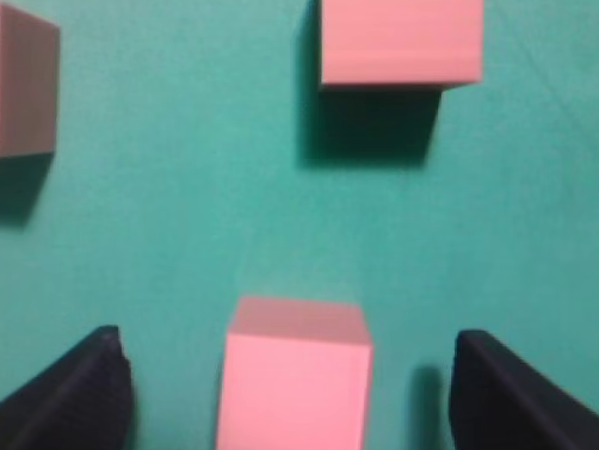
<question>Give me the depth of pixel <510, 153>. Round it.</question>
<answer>The image puts pixel <510, 153> at a depth of 15cm.</answer>
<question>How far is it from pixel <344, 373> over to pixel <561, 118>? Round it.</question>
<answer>Pixel <561, 118> lies at a distance from pixel <344, 373> of about 8cm.</answer>
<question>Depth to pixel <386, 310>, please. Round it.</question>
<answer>From the lens, pixel <386, 310> is about 15cm away.</answer>
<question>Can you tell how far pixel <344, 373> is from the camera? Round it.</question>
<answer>The distance between the lens and pixel <344, 373> is 12cm.</answer>
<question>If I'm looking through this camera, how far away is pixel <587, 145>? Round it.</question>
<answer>From the lens, pixel <587, 145> is about 15cm away.</answer>
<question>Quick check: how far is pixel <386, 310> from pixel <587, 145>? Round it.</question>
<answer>The actual distance between pixel <386, 310> and pixel <587, 145> is close to 6cm.</answer>
